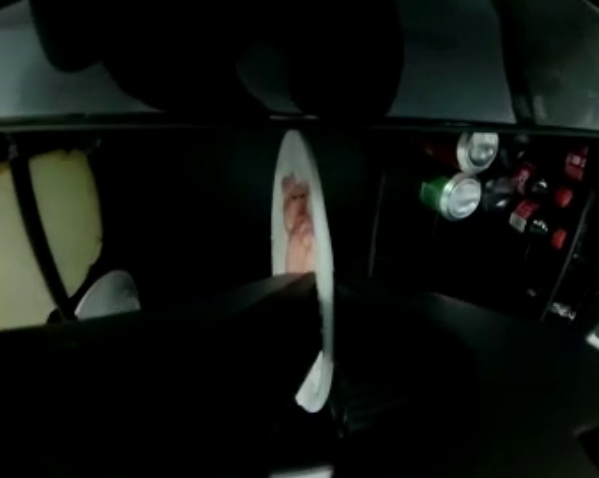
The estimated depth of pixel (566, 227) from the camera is 0.308 m.
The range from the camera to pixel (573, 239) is 0.302 m.
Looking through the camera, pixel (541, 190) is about 0.332 m away.
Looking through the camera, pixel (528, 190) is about 0.351 m away.
